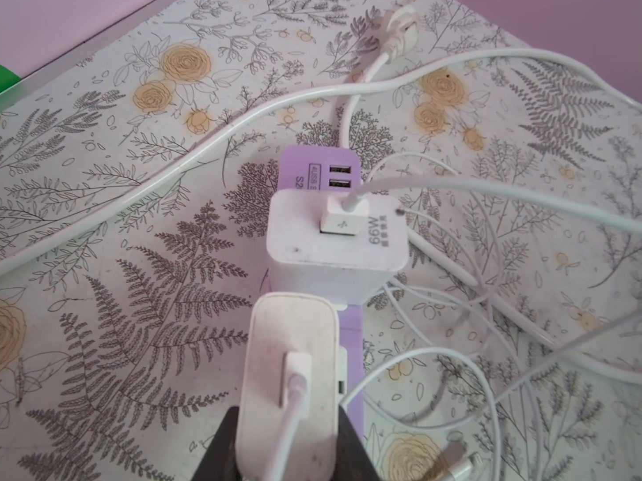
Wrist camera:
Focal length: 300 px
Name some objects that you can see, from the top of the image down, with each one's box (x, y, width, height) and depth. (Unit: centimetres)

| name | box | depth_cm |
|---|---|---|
| white power plug | [382, 5, 37, 59] | 23.8 |
| white cable | [339, 52, 50, 96] | 23.2 |
| white power plug | [320, 193, 50, 43] | 10.3 |

